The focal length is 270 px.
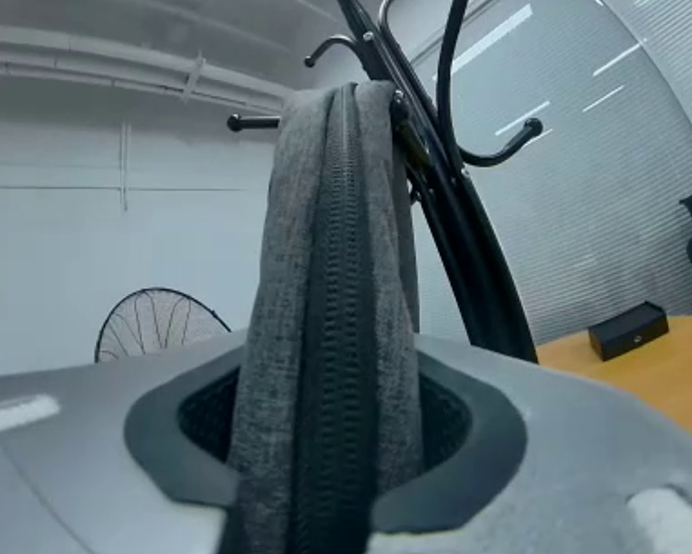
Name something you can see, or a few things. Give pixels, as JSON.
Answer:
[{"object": "small black box", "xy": [629, 327]}]

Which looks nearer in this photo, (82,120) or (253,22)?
(82,120)

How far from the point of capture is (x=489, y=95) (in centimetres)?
110.5

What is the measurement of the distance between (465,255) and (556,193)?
1247mm

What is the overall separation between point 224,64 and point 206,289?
1784 millimetres

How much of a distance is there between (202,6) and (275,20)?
0.675 meters

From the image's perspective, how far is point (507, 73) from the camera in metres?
1.010

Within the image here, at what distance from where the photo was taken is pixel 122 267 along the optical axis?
1.253m

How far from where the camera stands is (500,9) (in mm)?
890

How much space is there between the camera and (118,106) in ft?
4.124

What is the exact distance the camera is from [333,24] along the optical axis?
59.69 inches

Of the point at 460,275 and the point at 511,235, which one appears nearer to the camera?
the point at 460,275

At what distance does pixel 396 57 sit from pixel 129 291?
5.360 ft

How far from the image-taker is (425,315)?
5.455 feet

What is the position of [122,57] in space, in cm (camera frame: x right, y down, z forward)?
(-119.6, -106.7, 85.5)

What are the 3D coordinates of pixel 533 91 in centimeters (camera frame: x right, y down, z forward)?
(93.1, -81.4, 97.3)

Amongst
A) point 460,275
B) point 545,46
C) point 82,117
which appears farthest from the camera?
point 82,117

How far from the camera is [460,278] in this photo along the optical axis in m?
0.232
